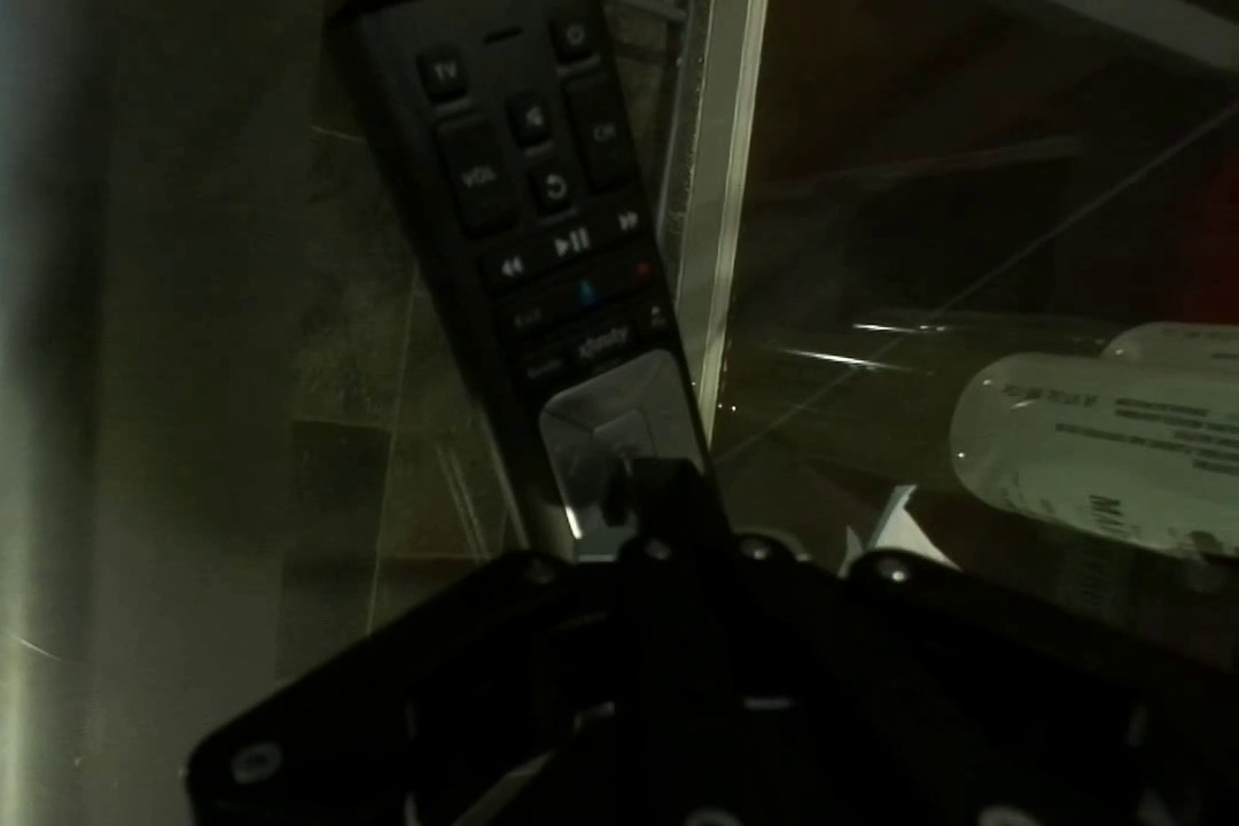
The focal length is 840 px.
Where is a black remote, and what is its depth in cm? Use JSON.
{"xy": [476, 76], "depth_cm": 14.7}
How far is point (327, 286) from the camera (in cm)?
17.5
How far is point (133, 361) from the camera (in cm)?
16.2
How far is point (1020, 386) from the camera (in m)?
0.24
